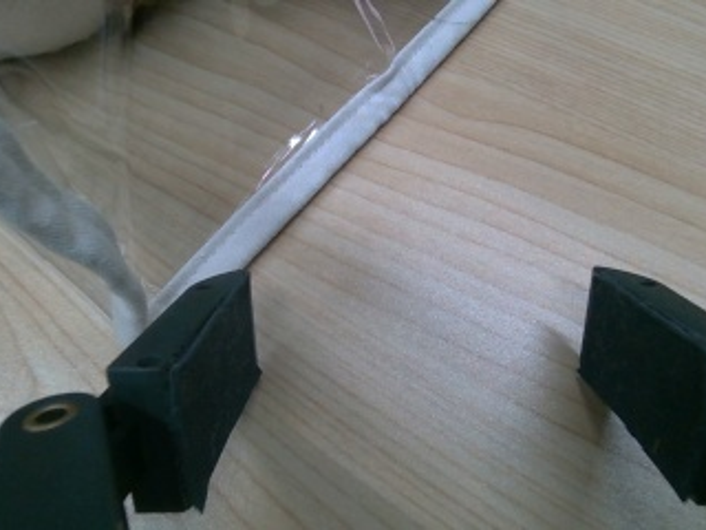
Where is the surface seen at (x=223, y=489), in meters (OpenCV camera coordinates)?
(-0.025, 0.044, 0.095)

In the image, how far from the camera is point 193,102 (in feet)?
0.49

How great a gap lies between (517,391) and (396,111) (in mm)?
87

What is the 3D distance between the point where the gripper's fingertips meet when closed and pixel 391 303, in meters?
0.007

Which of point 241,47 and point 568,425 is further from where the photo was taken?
point 241,47

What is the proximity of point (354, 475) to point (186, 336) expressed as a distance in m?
0.05

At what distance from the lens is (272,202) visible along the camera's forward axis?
0.13 meters

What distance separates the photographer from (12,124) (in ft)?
0.49

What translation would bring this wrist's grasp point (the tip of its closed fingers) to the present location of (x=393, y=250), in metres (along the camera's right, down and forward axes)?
(-0.005, -0.010, 0.008)

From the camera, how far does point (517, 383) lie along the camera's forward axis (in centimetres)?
10.1

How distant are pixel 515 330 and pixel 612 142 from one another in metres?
0.07

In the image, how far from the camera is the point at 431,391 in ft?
0.33

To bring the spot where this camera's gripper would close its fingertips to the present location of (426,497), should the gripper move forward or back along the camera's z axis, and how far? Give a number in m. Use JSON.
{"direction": "back", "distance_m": 0.020}

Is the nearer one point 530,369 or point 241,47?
point 530,369

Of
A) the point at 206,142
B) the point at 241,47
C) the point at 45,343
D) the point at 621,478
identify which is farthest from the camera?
the point at 241,47

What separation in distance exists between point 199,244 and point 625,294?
0.318 ft

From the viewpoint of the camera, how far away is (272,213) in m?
0.13

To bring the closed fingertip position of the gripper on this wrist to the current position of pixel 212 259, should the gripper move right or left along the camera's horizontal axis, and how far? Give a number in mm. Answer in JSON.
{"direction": "left", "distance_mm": 50}

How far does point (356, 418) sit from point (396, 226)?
0.160ft

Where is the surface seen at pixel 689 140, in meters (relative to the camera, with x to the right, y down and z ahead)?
(0.097, -0.036, 0.132)

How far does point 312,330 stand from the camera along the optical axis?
111 millimetres

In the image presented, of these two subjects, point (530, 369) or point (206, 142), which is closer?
point (530, 369)

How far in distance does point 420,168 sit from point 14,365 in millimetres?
108

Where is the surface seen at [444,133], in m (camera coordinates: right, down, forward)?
(0.027, -0.038, 0.137)

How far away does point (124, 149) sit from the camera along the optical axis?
142mm

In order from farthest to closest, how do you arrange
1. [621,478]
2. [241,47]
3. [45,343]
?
1. [241,47]
2. [45,343]
3. [621,478]

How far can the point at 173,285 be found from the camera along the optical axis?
0.364 feet
